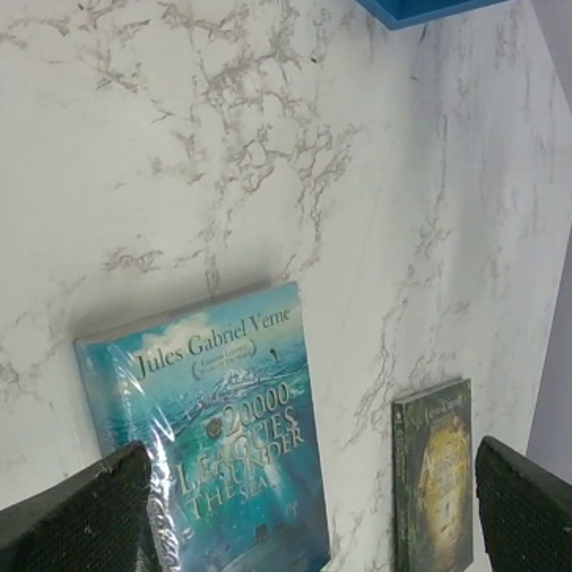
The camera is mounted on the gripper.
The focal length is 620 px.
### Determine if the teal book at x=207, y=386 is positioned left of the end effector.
yes

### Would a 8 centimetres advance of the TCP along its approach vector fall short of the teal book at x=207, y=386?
yes

